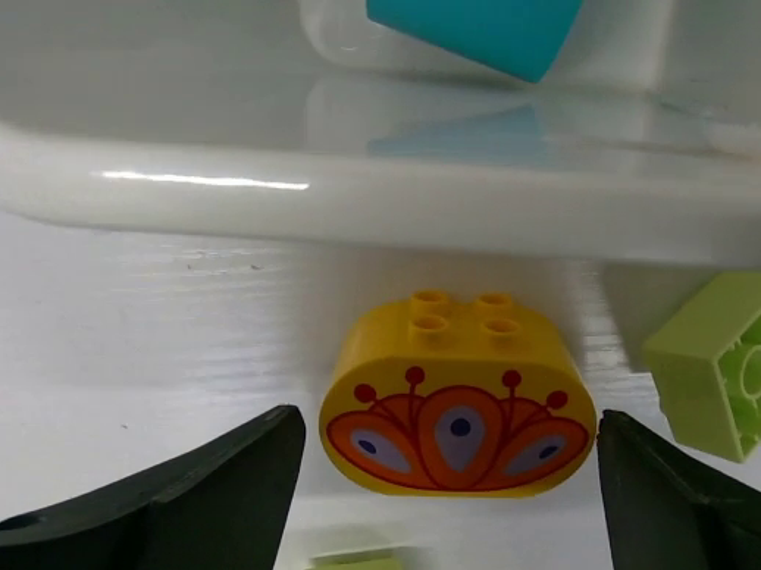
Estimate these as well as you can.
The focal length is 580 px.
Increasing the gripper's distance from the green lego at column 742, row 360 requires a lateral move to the left.
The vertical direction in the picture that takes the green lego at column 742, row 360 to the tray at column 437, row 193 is up.
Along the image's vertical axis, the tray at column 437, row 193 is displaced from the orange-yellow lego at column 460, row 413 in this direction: up.
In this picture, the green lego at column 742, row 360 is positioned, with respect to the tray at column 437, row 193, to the right.
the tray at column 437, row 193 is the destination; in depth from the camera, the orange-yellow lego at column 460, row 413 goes closer
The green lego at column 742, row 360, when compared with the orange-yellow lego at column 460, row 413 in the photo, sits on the right.
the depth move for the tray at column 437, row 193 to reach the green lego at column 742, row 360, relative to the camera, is farther
